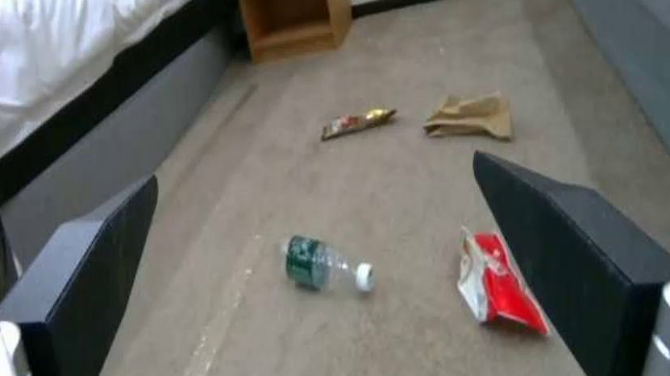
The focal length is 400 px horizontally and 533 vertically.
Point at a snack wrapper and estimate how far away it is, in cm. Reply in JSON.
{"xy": [378, 117], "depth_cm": 104.2}
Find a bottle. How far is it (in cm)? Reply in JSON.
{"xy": [316, 264], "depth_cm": 66.3}
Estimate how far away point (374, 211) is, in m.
0.796
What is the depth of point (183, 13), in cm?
145.5
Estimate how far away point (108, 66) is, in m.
1.086
